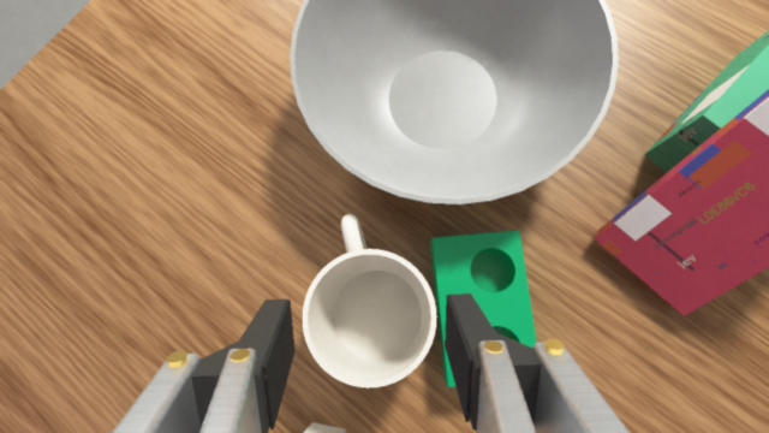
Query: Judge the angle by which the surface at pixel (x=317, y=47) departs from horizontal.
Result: Approximately 65 deg.
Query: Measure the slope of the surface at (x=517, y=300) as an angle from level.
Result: Approximately 0 deg.
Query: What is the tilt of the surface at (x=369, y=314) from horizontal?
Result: Approximately 0 deg.
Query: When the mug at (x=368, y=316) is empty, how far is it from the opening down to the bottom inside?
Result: Approximately 2.2 in.
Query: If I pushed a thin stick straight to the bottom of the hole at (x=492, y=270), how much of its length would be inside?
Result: Approximately 0.8 in.
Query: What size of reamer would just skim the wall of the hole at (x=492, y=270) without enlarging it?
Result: Approximately 1.1 in.
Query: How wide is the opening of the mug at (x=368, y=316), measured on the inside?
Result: Approximately 2.7 in.
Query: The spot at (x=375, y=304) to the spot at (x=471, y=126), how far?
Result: Approximately 5.8 in.
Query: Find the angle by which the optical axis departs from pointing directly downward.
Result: Approximately 13 deg.
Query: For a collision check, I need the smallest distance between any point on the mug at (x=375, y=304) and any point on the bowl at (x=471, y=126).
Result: Approximately 0.9 in.
